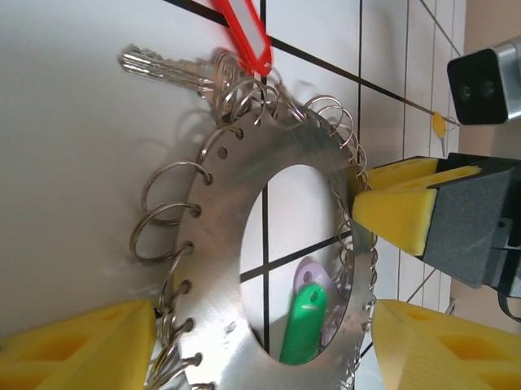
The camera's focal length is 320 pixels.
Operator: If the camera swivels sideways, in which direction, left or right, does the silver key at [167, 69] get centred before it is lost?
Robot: Left
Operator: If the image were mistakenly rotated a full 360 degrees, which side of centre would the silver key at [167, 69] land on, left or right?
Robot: Left
